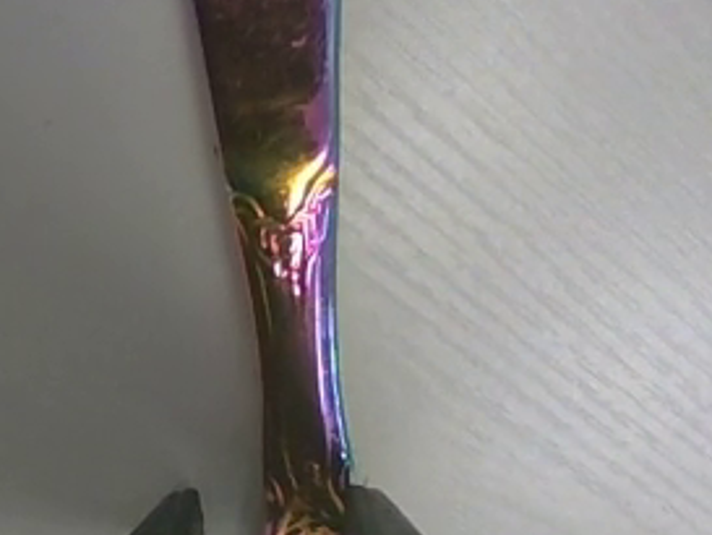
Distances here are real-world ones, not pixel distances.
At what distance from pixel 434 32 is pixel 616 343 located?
5.5 cm

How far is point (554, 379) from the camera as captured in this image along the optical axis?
151mm

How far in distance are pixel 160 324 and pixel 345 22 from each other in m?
0.04

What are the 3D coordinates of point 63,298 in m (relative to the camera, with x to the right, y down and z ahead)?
(-0.037, 0.004, 0.127)

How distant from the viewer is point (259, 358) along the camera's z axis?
0.449ft

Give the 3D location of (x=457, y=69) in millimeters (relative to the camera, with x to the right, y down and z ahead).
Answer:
(12, -23, 128)

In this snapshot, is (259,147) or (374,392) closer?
(259,147)

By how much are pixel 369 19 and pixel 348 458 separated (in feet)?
0.20

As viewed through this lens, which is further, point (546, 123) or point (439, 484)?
point (439, 484)

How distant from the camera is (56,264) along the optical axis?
0.408ft

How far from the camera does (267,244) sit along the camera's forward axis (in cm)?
12.7

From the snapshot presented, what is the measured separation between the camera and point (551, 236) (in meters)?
0.14

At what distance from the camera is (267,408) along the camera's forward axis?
13.9cm

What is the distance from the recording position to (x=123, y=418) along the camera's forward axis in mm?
136

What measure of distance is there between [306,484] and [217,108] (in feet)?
0.18

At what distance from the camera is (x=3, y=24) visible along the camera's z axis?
0.367 ft

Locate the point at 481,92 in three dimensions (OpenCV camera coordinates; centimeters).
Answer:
(1.5, -2.1, 13.0)

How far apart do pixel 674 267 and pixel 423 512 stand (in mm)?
51

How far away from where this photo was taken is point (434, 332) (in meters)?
0.14

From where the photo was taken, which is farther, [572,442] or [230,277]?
[572,442]
